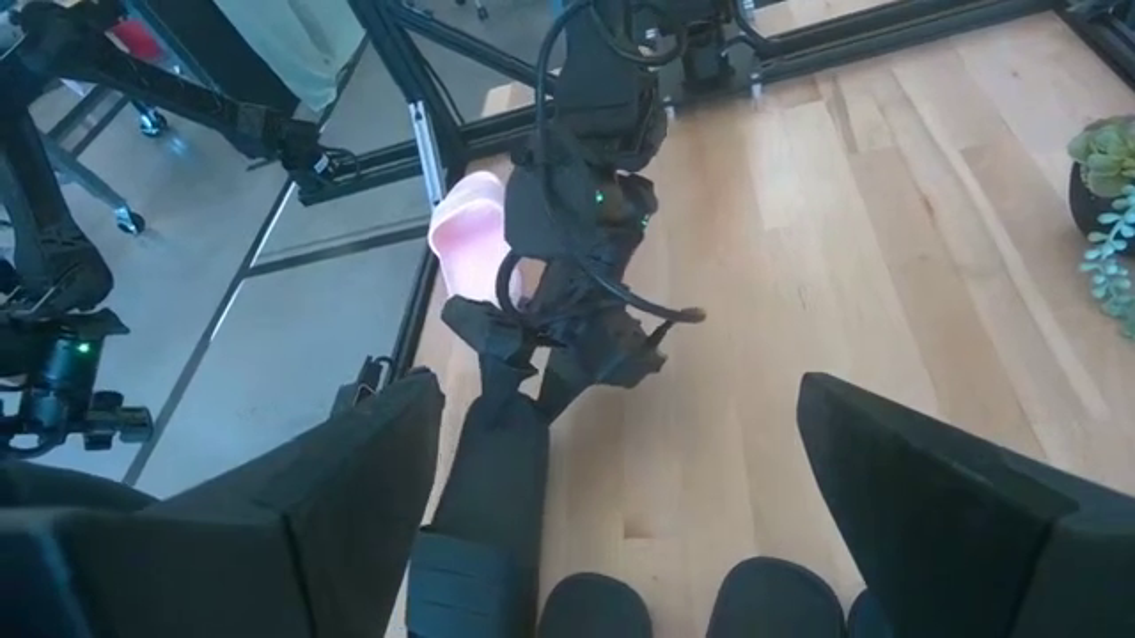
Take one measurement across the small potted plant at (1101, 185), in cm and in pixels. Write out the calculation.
Physical size ≈ 13.0 cm
Endpoints: (1101, 121), (1101, 302)
Apparent size = 302 - 121 = 181 px
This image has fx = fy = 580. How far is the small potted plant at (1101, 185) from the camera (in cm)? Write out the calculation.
Distance from the camera = focal length · physical size / apparent size = 580 · 13.0 / 181 = 41.7 cm
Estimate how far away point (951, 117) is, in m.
0.571
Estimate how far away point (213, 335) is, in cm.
211.0
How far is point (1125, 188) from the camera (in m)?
0.390
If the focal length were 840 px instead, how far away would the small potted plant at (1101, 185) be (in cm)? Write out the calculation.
Distance from the camera = focal length · physical size / apparent size = 840 · 13.0 / 181 = 60.3 cm
